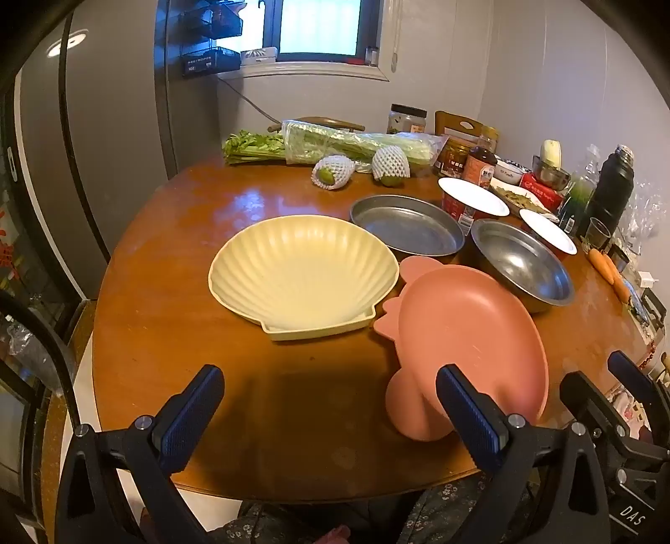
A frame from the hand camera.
camera to the spot at pixel (550, 328) distance pls
(Unit: centimetres) -> 20.8 centimetres
Depth to the spot at pixel (480, 144), please. (Unit: centimetres) -> 37.6 centimetres
Next: depth of the spot at pixel (323, 288) minus depth of the spot at pixel (390, 357). (Unit: centimetres) -> 3.6 centimetres
